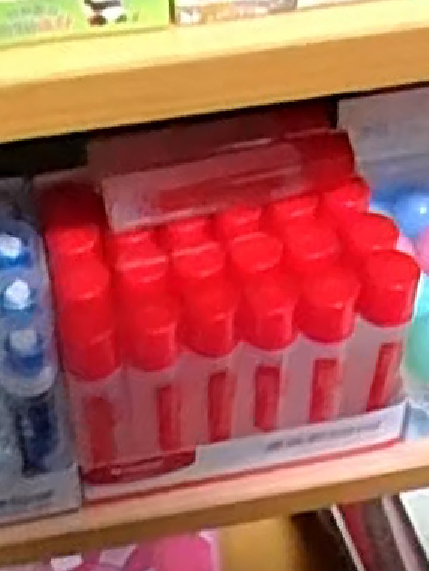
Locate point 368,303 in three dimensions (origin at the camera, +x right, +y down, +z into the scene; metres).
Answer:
(0.073, 0.008, 0.494)

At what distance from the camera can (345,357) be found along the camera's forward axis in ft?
1.664

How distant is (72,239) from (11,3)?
7.28 inches

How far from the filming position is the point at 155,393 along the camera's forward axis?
494 mm

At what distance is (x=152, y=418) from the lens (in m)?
0.506

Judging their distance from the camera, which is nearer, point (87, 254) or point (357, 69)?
point (357, 69)

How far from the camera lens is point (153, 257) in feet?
1.671

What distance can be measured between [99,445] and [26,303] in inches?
3.30

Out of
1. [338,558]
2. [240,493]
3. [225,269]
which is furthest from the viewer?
[338,558]

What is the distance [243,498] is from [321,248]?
14.4 centimetres

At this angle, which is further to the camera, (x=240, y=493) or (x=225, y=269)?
(x=240, y=493)

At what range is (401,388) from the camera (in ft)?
1.801

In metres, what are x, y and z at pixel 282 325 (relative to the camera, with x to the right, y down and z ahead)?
(0.032, 0.019, 0.487)

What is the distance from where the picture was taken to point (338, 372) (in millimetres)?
512

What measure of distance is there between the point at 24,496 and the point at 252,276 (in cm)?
16.3

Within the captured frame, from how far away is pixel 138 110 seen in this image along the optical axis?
35.6cm

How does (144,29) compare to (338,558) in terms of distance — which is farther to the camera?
(338,558)

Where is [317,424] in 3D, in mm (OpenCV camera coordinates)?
(53, 71, 540)

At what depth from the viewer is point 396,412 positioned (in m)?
0.550

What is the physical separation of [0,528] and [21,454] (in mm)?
50

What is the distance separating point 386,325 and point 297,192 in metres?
0.080

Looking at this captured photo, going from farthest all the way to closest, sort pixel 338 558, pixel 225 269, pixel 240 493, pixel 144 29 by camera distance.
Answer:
pixel 338 558, pixel 240 493, pixel 225 269, pixel 144 29

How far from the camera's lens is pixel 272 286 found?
1.580 ft
